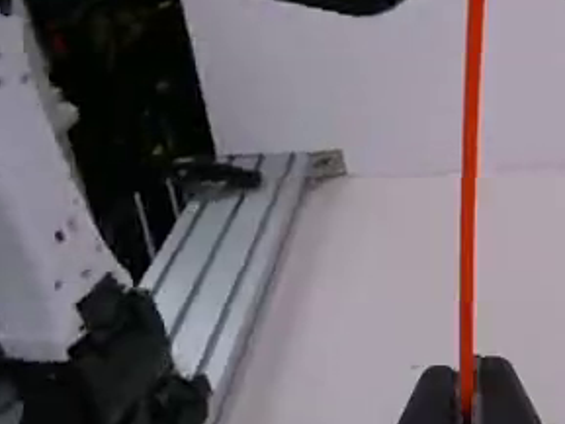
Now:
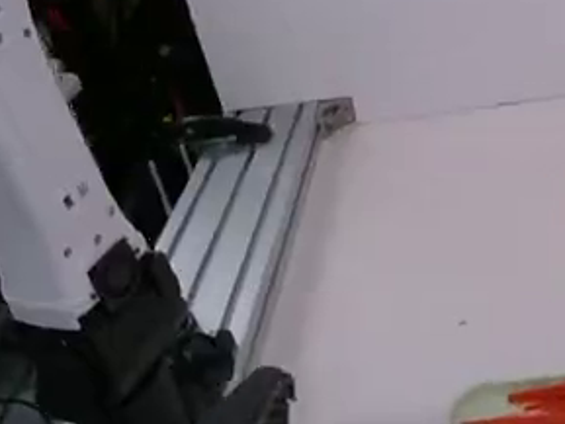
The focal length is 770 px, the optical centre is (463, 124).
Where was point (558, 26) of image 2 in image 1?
[547, 99]
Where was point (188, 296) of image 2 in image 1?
[171, 334]
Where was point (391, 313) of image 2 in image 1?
[365, 369]
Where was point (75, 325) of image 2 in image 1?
[64, 357]
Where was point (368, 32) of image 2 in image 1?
[365, 90]
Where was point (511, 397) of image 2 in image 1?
out of view
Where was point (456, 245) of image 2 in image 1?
[433, 305]
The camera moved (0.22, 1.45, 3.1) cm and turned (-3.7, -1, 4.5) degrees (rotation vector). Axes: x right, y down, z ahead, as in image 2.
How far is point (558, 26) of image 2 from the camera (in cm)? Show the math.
Same point in image 1: (547, 99)
Lens distortion: small
With the camera's turn undone = (547, 99) rotated by (3.7, 1, -4.5) degrees = (557, 42)
Parallax in y = 42 - 26 = 16 px
Pixels from centre = 42 - 124 = -82 px
Depth = (focal length × move down - pixels from centre × move ahead) / parallax = (770 × 1.45 - (-82) × 3.1) / 16 = (1116.5 - (-254.2)) / 16 = 1370.7 / 16 = 85.7 cm
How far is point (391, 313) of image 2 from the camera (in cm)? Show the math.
Same point in image 1: (365, 369)
Lens distortion: small
With the camera's turn undone = (365, 369) rotated by (3.7, 1, -4.5) degrees = (397, 321)
Parallax in y = 321 - 313 = 8 px, too small to triangulate
Estimated depth ≈ 64.8 cm
